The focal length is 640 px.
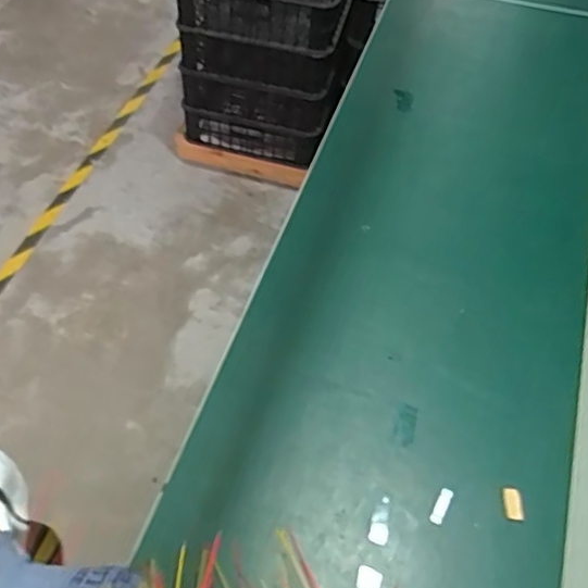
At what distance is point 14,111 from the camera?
207.3cm

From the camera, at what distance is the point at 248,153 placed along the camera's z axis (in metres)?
1.858

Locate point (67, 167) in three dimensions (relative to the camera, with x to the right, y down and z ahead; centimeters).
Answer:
(-71.9, -40.0, 193.8)

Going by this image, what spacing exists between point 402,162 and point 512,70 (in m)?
0.283

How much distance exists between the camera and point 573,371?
0.810 meters

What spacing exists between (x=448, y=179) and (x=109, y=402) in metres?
0.981

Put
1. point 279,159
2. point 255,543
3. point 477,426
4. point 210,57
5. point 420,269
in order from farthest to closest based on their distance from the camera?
1. point 279,159
2. point 210,57
3. point 420,269
4. point 477,426
5. point 255,543

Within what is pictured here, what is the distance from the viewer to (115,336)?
1.628 metres

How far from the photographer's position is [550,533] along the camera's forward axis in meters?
0.705

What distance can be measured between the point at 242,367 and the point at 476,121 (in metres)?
0.576

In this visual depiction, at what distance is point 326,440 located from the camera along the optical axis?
2.413 ft

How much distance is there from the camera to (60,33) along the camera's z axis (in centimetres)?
233.1

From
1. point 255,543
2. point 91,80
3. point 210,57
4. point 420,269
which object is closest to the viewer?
point 255,543

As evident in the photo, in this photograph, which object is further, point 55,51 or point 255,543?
point 55,51

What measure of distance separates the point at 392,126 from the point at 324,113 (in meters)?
0.620

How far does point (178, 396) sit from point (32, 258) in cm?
61.6

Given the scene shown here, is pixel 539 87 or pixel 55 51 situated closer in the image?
pixel 539 87

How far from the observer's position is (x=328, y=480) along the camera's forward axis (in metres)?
0.717

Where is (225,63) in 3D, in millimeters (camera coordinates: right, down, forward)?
(-177, -597, 1595)

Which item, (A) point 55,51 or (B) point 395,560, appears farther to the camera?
(A) point 55,51

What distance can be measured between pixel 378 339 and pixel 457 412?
0.120 m

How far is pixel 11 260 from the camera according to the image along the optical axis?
174.7 cm

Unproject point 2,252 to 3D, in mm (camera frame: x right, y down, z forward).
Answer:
(-843, -118, 1767)
